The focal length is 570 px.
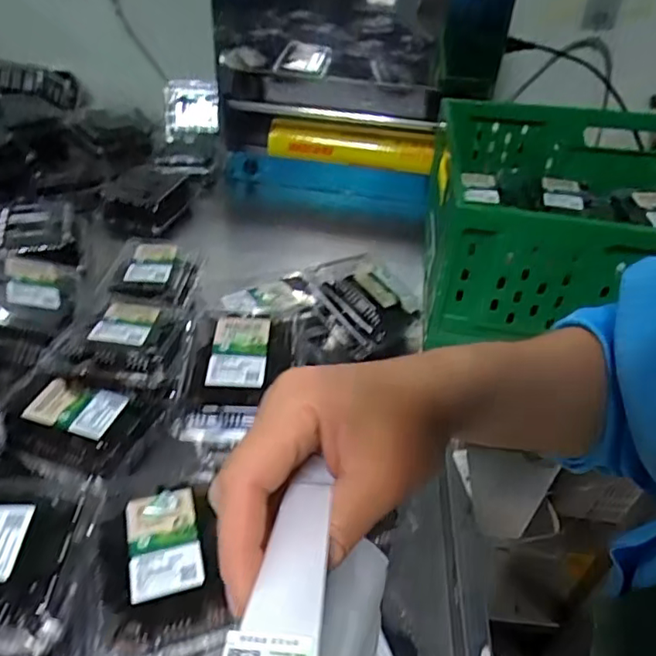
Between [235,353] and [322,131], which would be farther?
[322,131]

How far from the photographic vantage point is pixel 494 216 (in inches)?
25.04

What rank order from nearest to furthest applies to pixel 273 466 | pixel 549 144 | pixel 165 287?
pixel 273 466
pixel 165 287
pixel 549 144

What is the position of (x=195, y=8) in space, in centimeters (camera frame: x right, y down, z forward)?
(-25.3, -60.9, 108.1)

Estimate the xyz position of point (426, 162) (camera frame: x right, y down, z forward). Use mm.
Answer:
(216, -363, 1241)

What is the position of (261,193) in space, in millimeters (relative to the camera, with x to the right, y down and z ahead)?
(-137, -276, 1160)

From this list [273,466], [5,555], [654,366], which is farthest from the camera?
[5,555]

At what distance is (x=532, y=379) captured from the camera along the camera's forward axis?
0.284 m

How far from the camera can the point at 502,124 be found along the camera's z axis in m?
0.995

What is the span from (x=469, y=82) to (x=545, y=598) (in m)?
1.069

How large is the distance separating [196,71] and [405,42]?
85.9cm

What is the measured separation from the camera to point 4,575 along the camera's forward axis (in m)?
0.402

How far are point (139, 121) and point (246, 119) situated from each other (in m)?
0.221

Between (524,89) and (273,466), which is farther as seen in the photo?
(524,89)

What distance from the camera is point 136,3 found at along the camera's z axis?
4.012 ft

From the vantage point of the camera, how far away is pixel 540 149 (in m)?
0.995

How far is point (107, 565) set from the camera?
496 mm

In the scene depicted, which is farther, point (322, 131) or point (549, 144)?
point (322, 131)

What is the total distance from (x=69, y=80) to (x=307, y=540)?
142.4 cm

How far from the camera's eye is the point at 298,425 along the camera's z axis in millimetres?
200

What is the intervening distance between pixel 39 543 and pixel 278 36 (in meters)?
1.675

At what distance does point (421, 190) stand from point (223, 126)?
0.467 metres

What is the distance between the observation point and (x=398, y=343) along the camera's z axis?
0.766 meters
